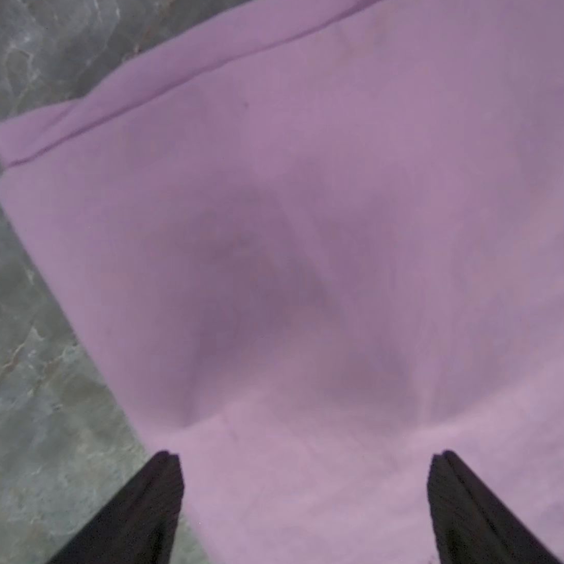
Q: Is the gripper's aim off the lavender pants near <473, 217> by no more than 3.4cm?
(a) No
(b) Yes
A: a
Q: With 3cm more along my pointing direction, would I still be short of the lavender pants near <473, 217>?
(a) No
(b) Yes
A: b
